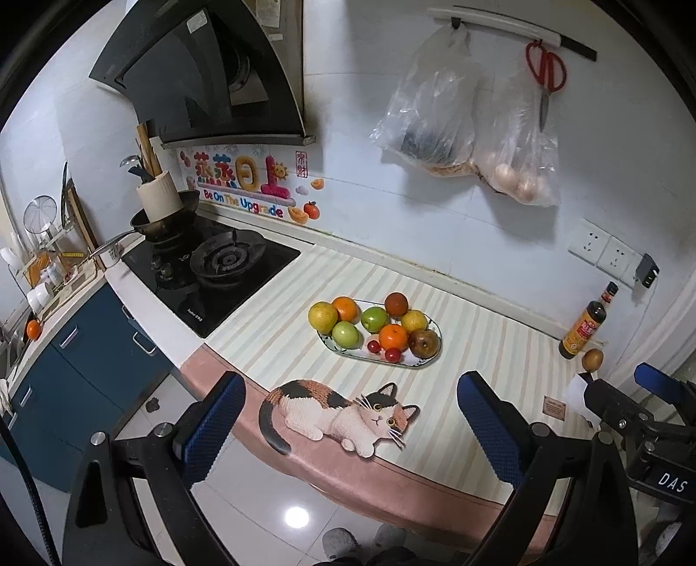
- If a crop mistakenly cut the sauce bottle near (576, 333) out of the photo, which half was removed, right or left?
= right
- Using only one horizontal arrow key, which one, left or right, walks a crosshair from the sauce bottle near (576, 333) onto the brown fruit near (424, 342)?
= left
